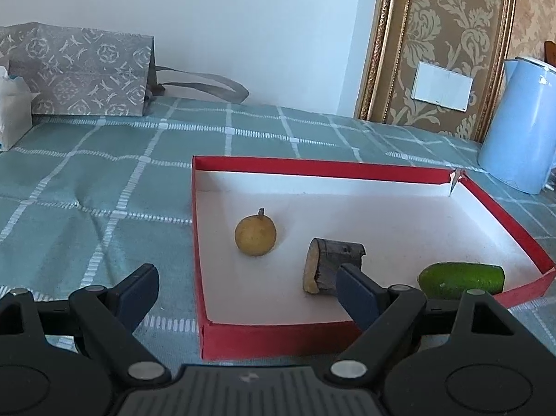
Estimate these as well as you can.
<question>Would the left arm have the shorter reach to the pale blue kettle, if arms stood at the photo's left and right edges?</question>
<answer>no</answer>
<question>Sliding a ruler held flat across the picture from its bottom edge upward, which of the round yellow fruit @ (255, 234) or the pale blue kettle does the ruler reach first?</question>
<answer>the round yellow fruit</answer>
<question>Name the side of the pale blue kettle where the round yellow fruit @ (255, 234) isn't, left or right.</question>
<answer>right</answer>
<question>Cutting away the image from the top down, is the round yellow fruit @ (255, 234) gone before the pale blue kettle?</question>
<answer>no</answer>
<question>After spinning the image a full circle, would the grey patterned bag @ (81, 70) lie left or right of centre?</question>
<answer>left</answer>
